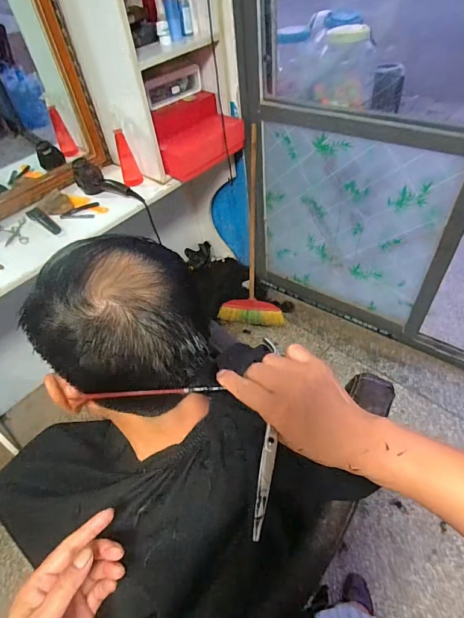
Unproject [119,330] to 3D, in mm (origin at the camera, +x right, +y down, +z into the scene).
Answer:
(-97, 19, 314)

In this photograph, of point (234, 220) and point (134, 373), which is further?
point (234, 220)

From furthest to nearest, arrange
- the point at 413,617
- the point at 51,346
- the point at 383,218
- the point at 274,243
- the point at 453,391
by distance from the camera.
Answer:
the point at 274,243, the point at 453,391, the point at 383,218, the point at 413,617, the point at 51,346

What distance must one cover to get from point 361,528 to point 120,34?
64.77 inches

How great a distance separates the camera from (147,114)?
1.145m

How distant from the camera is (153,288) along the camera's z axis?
34.2 cm

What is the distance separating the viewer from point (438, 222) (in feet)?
3.941

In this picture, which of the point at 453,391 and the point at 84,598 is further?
the point at 453,391

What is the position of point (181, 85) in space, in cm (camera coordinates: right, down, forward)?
(-18.1, -80.2, 131.7)

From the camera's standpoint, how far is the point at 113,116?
125.2 cm

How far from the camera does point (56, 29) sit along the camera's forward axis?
3.694 ft

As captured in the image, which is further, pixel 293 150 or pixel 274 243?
pixel 274 243

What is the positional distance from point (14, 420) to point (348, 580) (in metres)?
1.429

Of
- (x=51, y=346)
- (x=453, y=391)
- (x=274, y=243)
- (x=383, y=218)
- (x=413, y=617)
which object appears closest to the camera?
(x=51, y=346)

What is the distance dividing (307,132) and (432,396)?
112.9 cm

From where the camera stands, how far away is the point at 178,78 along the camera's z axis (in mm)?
1299

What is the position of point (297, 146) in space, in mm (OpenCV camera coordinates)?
(243, -604, 1364)

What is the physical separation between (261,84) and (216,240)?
82.3cm

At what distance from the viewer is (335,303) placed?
1779mm

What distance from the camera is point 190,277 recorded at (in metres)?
1.959

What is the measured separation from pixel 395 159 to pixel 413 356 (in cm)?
85.0

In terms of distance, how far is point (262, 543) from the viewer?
0.423 m

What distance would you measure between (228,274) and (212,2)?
3.774ft
